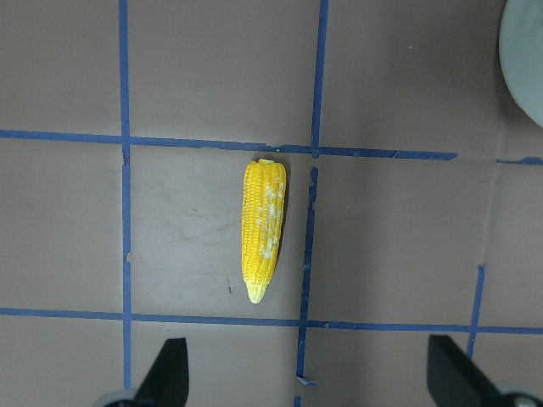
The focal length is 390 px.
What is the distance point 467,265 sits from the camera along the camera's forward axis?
21.12 inches

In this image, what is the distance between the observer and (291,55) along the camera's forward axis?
481mm

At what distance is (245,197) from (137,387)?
32.3cm

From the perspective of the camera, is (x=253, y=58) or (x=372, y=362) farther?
(x=372, y=362)

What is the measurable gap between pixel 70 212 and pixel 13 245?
0.090 m

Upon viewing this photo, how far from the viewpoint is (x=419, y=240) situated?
52.8 centimetres

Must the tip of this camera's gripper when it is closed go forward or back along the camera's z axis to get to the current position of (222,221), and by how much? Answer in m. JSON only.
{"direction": "forward", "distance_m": 0.357}

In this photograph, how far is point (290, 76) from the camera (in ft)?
1.594

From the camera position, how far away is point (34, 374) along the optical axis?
548 mm

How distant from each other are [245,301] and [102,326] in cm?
19.9

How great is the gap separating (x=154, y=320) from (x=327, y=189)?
294 millimetres

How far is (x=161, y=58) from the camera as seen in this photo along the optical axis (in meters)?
0.478

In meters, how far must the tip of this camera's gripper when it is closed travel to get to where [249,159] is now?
0.364

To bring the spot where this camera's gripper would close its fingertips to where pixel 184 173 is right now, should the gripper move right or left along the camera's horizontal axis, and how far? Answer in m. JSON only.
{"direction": "left", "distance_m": 0.127}

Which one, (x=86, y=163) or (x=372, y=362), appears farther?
(x=372, y=362)

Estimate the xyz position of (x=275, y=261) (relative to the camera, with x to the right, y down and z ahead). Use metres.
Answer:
(0.002, 0.071, 0.493)

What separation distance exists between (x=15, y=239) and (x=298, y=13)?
1.510 ft

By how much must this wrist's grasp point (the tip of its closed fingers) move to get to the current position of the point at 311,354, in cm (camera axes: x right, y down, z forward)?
(4.1, 15.2, 39.3)

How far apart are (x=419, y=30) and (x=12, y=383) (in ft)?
2.360

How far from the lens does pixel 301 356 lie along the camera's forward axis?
55.4 cm

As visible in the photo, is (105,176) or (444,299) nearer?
(105,176)

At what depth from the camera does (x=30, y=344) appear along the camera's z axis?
0.540 metres

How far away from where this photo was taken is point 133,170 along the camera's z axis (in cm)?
50.1

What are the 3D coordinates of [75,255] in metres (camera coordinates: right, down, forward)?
(-0.261, 0.067, 0.519)

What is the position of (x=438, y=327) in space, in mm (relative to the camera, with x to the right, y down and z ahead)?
(230, 172, 551)
